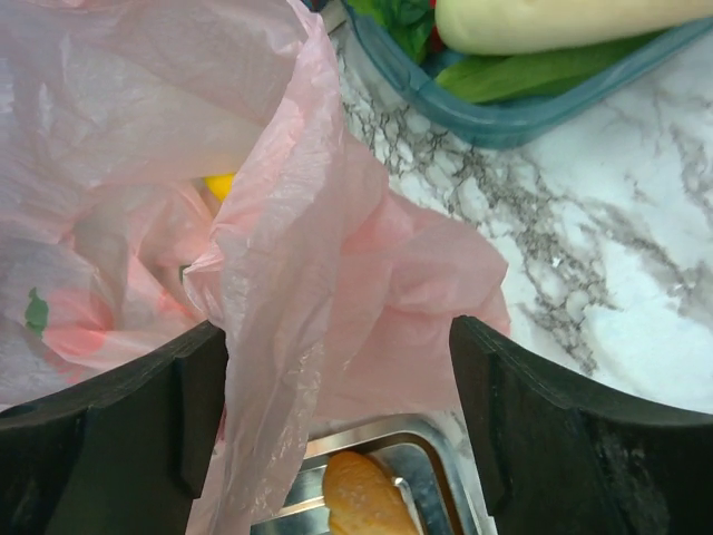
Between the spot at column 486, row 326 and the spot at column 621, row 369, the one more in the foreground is the spot at column 486, row 326.
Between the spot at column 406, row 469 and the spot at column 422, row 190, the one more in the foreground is the spot at column 406, row 469.
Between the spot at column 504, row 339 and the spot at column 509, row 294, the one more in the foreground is the spot at column 504, row 339.
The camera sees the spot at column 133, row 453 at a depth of 85 mm.
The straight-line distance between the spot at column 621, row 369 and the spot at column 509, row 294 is 93 mm.
